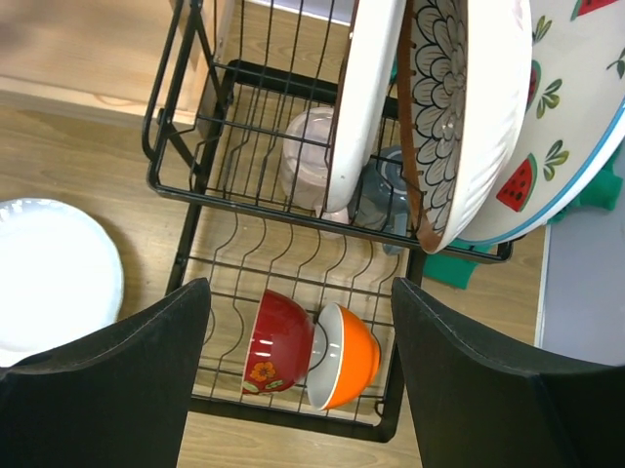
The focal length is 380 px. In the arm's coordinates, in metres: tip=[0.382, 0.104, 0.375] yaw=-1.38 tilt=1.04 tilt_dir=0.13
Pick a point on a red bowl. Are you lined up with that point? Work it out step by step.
Red bowl: at (278, 343)
Spot straight below the gripper: (283, 296)
Error right in the image ≈ -0.005 m
Error up in the image ≈ -0.047 m
Image right, in the arm's axes = (cos(yaw), sin(yaw)) = (cos(-1.38), sin(-1.38)) = (0.190, -0.982)
Image up, in the arm's axes = (-sin(yaw), cos(yaw)) = (0.982, 0.190)
Move = error right × image right + error up × image up = -0.005 × (0.190, -0.982) + (-0.047) × (0.982, 0.190) = (-0.047, -0.004) m
Goal = tip + move = (0.382, 0.104) + (-0.047, -0.004) = (0.335, 0.100) m
Distance to move = √((-0.047)² + (-0.004)²) = 0.047 m
Lined up (within 0.02 m)? 0.047 ≥ 0.02, so no
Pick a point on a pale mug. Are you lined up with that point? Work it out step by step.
Pale mug: at (305, 156)
Spot straight below the gripper: (283, 296)
Error right in the image ≈ 0.019 m
Error up in the image ≈ 0.136 m
Image right, in the arm's axes = (cos(yaw), sin(yaw)) = (cos(-1.38), sin(-1.38)) = (0.190, -0.982)
Image up, in the arm's axes = (-sin(yaw), cos(yaw)) = (0.982, 0.190)
Move = error right × image right + error up × image up = 0.019 × (0.190, -0.982) + 0.136 × (0.982, 0.190) = (0.137, 0.007) m
Goal = tip + move = (0.382, 0.104) + (0.137, 0.007) = (0.519, 0.111) m
Distance to move = √(0.137² + 0.007²) = 0.137 m
Lined up (within 0.02 m)? 0.137 ≥ 0.02, so no
